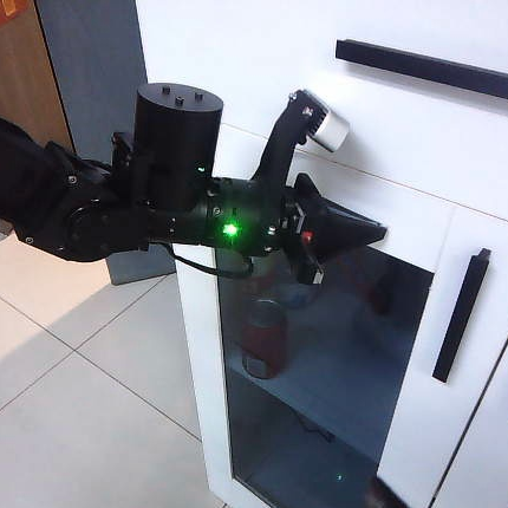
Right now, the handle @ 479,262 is 373 millimeters from the gripper tips.
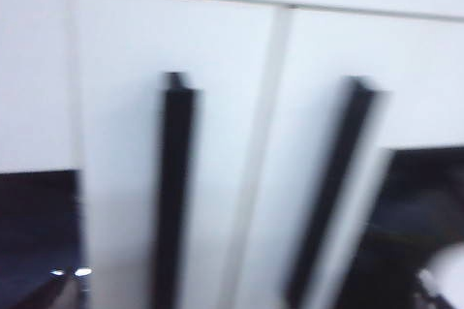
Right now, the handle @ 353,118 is 106 millimeters from the gripper tips.
